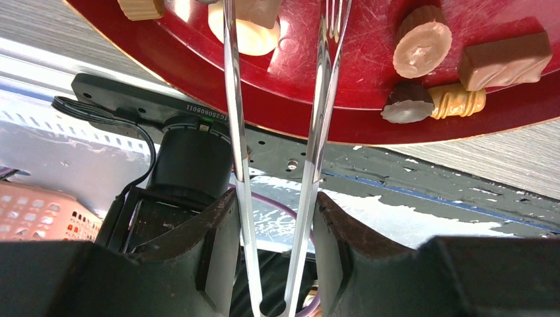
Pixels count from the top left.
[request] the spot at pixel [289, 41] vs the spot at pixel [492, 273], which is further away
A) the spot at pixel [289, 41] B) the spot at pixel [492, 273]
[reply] A
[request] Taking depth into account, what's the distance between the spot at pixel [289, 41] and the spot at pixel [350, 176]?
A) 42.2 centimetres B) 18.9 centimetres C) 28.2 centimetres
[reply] B
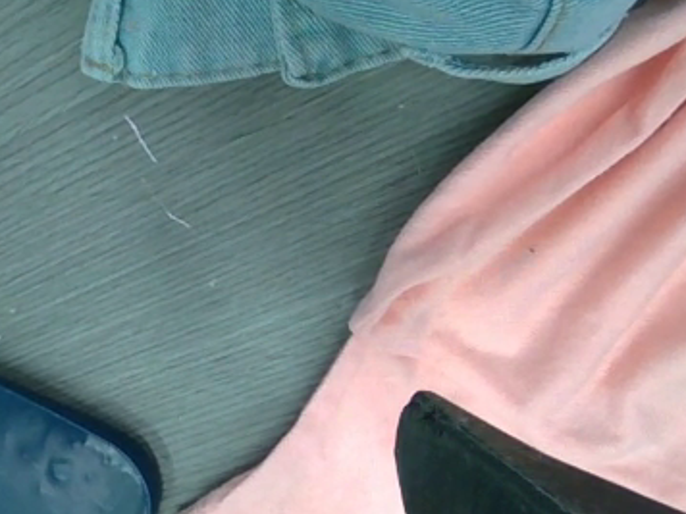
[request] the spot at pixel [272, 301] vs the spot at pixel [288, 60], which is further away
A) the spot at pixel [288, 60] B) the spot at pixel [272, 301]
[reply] B
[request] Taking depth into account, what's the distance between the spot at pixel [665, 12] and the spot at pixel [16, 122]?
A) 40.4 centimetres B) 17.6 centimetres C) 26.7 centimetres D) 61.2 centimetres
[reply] B
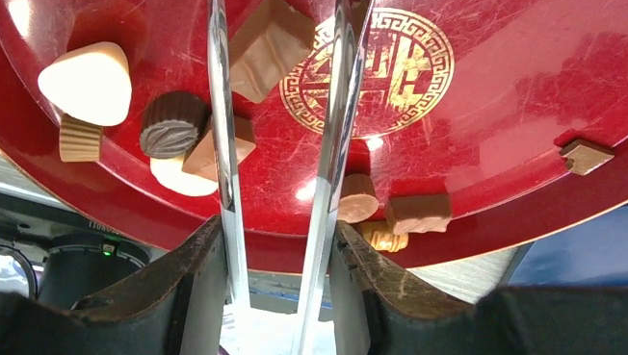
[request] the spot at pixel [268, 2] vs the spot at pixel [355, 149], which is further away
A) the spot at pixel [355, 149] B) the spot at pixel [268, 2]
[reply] A
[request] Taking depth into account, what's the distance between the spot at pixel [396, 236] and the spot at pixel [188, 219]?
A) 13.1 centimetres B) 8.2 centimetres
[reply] A
